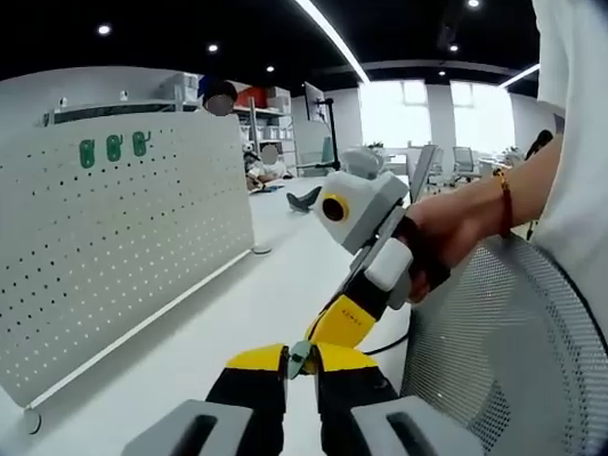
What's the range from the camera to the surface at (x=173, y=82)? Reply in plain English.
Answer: The z-distance from the camera to the surface at (x=173, y=82) is 2284 mm.
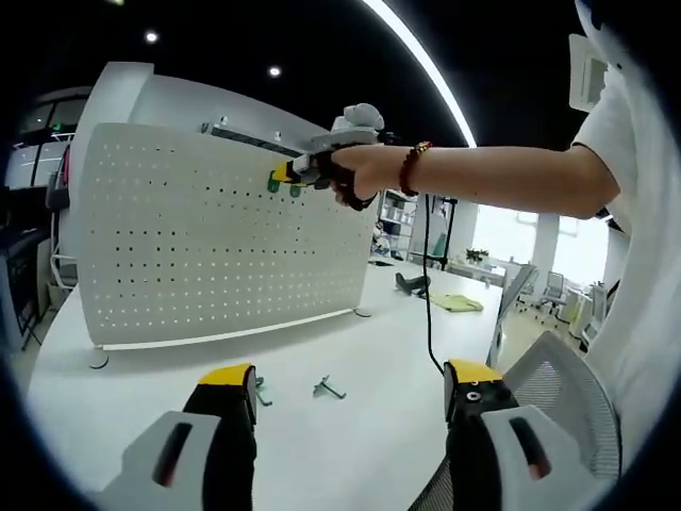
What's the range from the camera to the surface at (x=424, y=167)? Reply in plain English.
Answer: The z-distance from the camera to the surface at (x=424, y=167) is 212 mm.
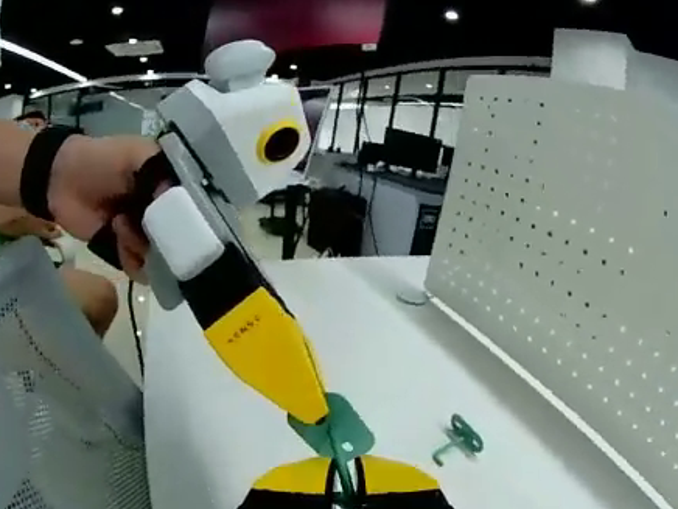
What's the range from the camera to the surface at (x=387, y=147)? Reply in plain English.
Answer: The z-distance from the camera to the surface at (x=387, y=147) is 2816 mm.
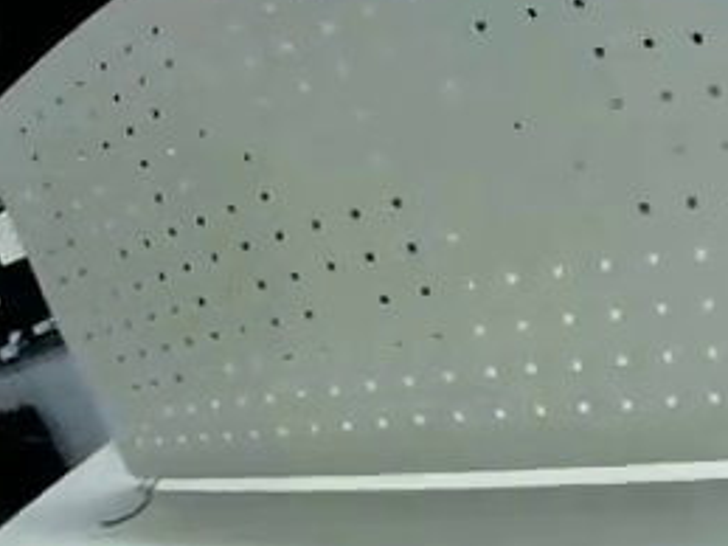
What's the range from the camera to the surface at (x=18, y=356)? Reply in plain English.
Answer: The z-distance from the camera to the surface at (x=18, y=356) is 2293 mm.
